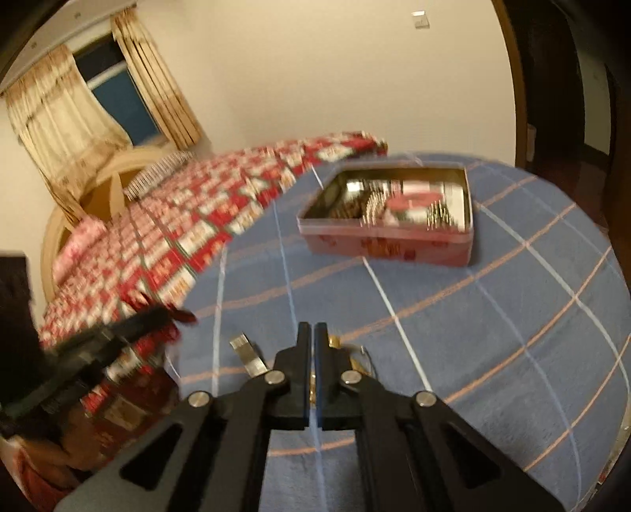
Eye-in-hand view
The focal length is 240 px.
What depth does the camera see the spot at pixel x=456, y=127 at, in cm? Around 100 cm
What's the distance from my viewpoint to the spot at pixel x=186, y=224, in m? Around 0.53 m
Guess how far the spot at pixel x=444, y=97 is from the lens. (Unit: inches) Around 36 in
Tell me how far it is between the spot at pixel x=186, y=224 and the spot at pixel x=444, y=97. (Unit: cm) Around 138 cm
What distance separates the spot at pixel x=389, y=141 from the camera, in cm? Around 136 cm
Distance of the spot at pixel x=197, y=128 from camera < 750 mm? No
